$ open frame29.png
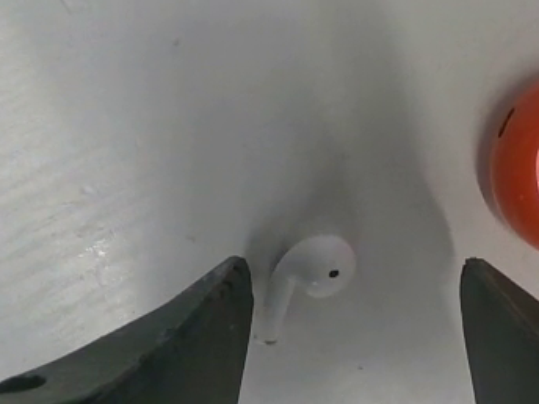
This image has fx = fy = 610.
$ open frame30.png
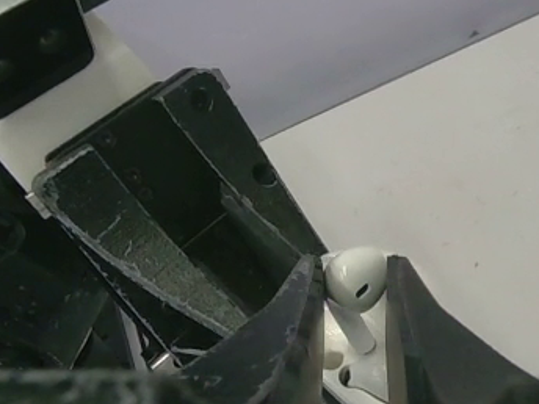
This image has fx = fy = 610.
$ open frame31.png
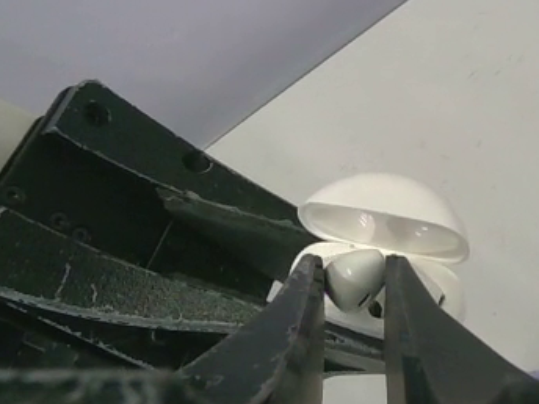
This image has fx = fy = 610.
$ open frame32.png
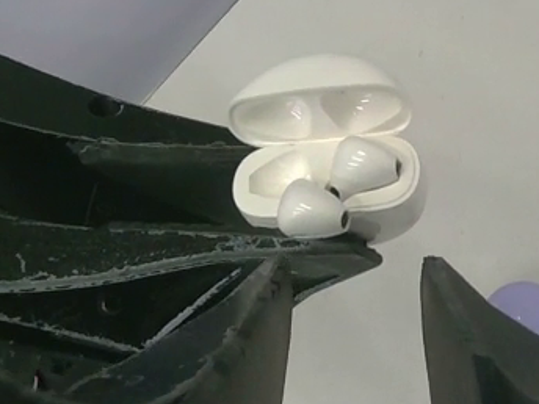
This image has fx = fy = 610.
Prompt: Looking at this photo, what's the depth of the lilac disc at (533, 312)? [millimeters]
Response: 332

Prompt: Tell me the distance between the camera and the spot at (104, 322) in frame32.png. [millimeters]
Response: 184

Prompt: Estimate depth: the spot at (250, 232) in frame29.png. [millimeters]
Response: 154

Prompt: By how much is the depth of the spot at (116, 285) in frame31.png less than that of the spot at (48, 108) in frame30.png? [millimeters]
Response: 36

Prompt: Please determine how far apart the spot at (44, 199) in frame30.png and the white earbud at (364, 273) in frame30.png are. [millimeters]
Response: 105

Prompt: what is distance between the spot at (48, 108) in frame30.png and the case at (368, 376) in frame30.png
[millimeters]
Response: 136

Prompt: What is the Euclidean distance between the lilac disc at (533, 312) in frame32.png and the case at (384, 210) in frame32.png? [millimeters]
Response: 232

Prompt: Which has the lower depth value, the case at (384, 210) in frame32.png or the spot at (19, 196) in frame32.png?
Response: case at (384, 210) in frame32.png

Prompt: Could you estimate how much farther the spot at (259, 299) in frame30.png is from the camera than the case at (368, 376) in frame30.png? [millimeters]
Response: 75

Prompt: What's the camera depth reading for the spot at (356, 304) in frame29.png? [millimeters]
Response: 159

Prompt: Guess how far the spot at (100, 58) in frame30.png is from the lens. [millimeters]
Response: 219

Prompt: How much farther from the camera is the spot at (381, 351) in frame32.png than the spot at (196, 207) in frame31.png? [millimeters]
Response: 196

